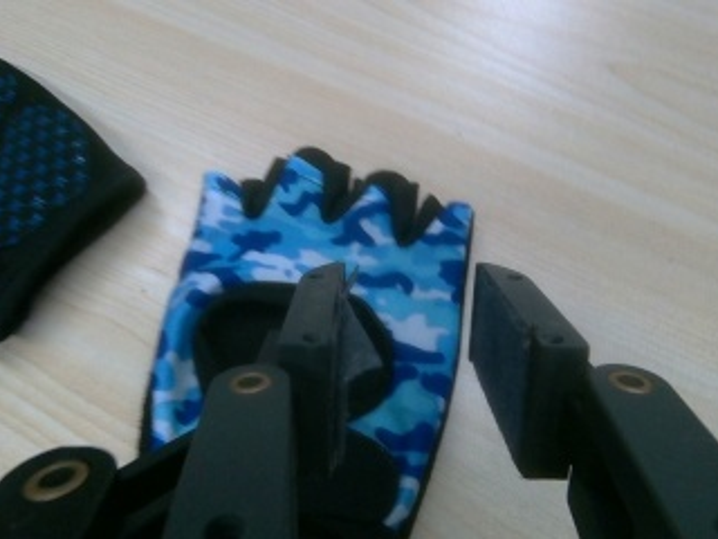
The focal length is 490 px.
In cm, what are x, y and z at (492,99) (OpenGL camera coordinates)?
(5.4, 6.8, -19.4)

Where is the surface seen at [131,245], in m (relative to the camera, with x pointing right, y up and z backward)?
(-0.077, 0.008, -0.166)

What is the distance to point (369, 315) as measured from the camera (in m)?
0.15

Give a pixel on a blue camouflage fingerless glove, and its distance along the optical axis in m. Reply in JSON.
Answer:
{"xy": [286, 241], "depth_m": 0.157}

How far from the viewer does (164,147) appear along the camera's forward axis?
0.600 feet

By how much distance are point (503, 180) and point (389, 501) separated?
0.386 feet

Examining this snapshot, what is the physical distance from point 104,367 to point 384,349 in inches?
3.39

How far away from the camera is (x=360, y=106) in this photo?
192 mm

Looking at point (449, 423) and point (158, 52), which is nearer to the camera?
point (449, 423)

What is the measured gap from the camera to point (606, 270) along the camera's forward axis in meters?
0.17

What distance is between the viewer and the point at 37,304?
157mm

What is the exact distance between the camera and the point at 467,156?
183 millimetres

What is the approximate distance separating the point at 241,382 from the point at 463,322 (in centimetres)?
9.8

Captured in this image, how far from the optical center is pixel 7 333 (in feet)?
0.47

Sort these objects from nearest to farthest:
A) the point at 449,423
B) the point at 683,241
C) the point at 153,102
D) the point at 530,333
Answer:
the point at 530,333
the point at 449,423
the point at 683,241
the point at 153,102

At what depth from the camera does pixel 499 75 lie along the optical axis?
20.0 centimetres

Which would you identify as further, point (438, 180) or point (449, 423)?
point (438, 180)

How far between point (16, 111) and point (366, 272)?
0.14 meters
